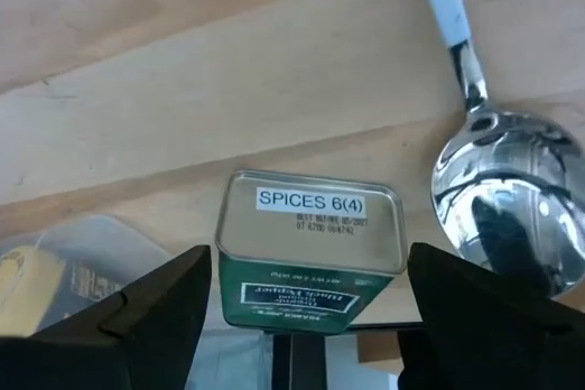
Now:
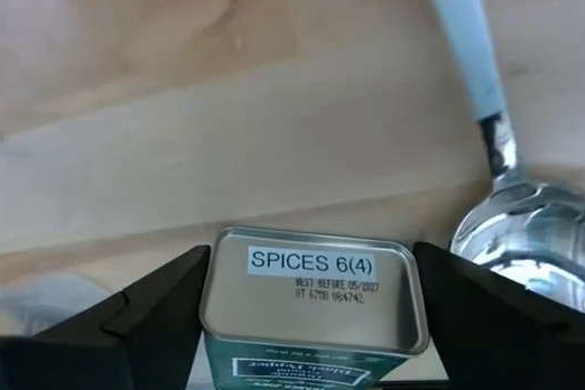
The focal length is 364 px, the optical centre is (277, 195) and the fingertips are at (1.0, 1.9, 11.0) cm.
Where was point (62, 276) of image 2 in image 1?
[98, 217]
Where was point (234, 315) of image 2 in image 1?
[246, 240]
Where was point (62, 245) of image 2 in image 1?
[98, 187]
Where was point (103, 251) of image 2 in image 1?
[135, 191]
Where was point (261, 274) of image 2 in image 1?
[268, 209]
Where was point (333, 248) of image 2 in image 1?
[329, 190]
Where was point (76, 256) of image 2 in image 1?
[111, 196]
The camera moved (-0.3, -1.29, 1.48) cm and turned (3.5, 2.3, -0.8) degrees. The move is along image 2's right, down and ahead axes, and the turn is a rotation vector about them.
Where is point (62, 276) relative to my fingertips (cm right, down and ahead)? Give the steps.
Same point in image 1: (98, 217)
Lens distortion: small
Without the rotation = (98, 217) rotated by (-3.5, -2.3, 0.8) degrees = (78, 237)
Shift in y = 237 - 276 = -39 px
Pixels from centre = 237 - 195 = 42 px
Depth = (focal length * move down - pixels from centre * move ahead) / shift = (364 * (-1.29) - 42 * 1.48) / (-39) = (-469.56 - 62.16) / (-39) = -531.72 / (-39) = 13.6 cm
Right of the camera = (x - centre x) * depth / focal length = (62 - 277) * 13.6 / 364 = -8.0 cm
Down from the camera = (y - centre y) * depth / focal length = (276 - 195) * 13.6 / 364 = 3.0 cm
From the fingertips = (right, down, depth) - fingertips = (-8.0, 3.0, 13.6) - (1.0, 1.9, 11.0) = (-9.0, 1.1, 2.6) cm
Is that point where the fingertips would close? no
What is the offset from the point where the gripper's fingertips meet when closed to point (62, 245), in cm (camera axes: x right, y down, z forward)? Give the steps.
Same point in image 1: (98, 187)
Lens distortion: small
Without the rotation = (98, 187) rotated by (-3.5, -2.3, 0.8) degrees = (79, 207)
Shift in y = 207 - 245 = -38 px
Pixels from centre = 207 - 195 = 12 px
Depth = (focal length * move down - pixels from centre * move ahead) / shift = (364 * (-1.29) - 12 * 1.48) / (-38) = (-469.56 - 17.76) / (-38) = -487.32 / (-38) = 12.8 cm
Right of the camera = (x - centre x) * depth / focal length = (62 - 277) * 12.8 / 364 = -7.6 cm
Down from the camera = (y - centre y) * depth / focal length = (245 - 195) * 12.8 / 364 = 1.8 cm
From the fingertips = (right, down, depth) - fingertips = (-7.6, 1.8, 12.8) - (1.0, 1.9, 11.0) = (-8.6, -0.1, 1.8) cm
Is that point where the fingertips would close? no
